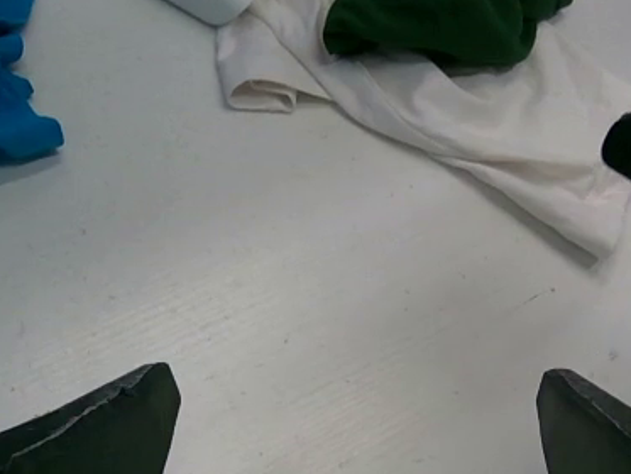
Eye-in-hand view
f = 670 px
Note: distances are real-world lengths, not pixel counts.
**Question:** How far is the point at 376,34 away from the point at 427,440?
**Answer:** Approximately 22.6 cm.

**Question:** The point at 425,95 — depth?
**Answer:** It's roughly 40.3 cm from the lens.

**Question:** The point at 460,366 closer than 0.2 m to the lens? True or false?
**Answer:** False

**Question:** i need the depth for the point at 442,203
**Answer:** Its depth is about 38.1 cm.

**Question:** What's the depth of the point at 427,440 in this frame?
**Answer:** 29.9 cm from the camera.

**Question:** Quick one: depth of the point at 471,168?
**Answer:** It's about 39.4 cm away.

